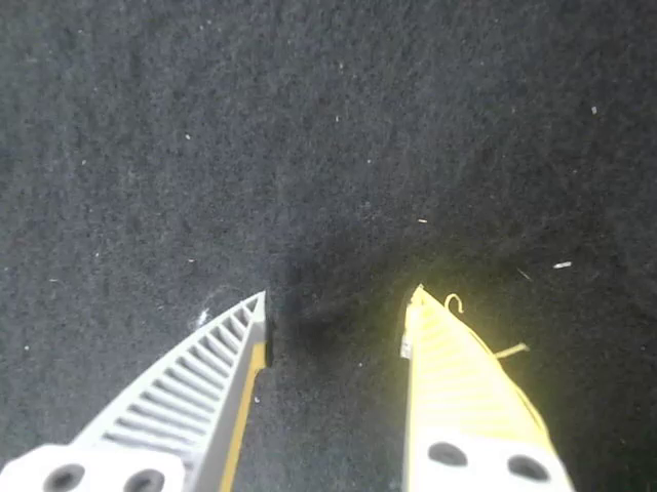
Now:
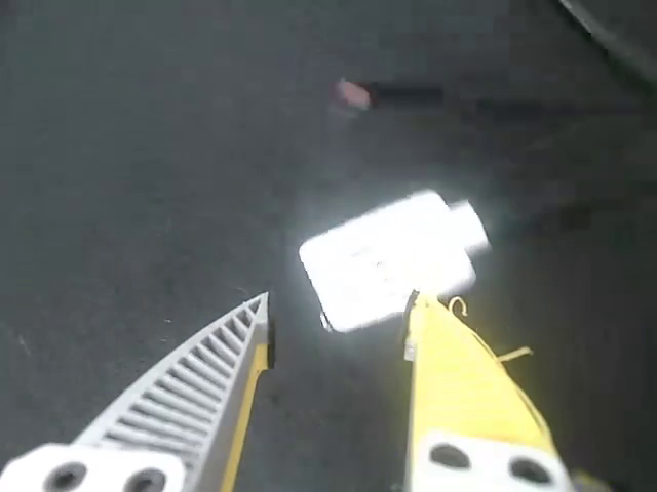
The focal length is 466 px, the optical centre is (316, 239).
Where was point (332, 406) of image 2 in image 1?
out of view
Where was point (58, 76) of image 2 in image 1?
out of view
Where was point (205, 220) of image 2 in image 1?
out of view
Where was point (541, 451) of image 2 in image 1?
on the gripper
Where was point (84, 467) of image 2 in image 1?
on the gripper
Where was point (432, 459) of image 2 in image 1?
on the gripper
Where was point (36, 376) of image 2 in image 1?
out of view
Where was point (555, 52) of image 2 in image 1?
out of view
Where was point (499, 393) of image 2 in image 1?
on the gripper
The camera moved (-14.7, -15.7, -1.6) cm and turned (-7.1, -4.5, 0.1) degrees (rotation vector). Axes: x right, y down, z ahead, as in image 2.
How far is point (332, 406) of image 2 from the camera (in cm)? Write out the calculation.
Match in image 1: out of view, so can't triangulate
Depth by eye ≈ 16.8 cm
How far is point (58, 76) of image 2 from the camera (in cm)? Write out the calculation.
Match in image 1: out of view, so can't triangulate
Depth by eye ≈ 17.6 cm
